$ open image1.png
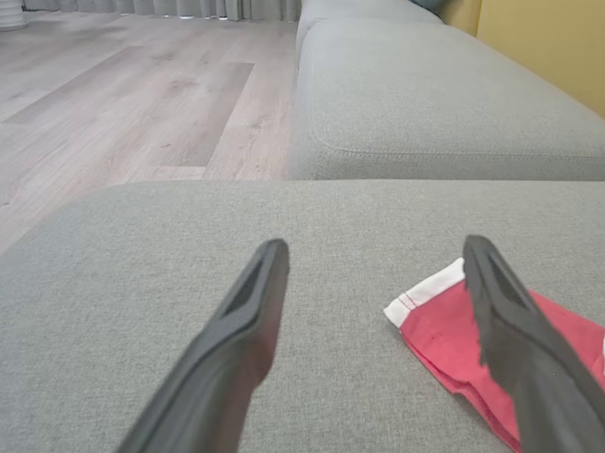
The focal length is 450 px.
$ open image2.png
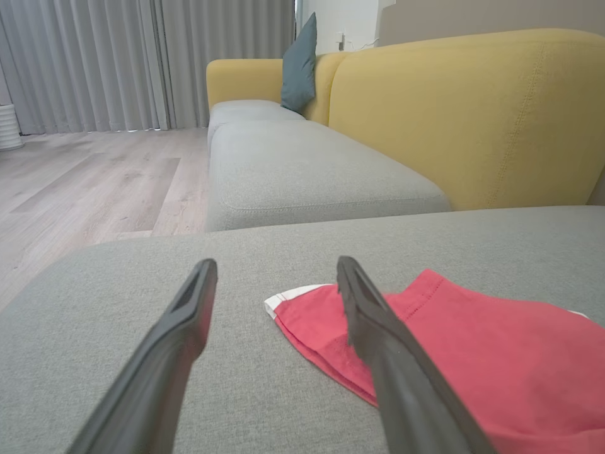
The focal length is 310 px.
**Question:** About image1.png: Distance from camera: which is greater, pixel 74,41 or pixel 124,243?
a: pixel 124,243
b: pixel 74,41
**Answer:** b

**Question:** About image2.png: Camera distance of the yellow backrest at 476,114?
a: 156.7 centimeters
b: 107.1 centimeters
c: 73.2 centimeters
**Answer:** c

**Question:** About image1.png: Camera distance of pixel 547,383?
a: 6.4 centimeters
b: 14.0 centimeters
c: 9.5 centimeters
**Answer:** a

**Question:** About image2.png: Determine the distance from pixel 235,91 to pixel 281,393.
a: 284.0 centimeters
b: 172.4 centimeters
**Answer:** a

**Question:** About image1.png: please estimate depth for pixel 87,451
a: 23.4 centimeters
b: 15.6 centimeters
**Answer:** a

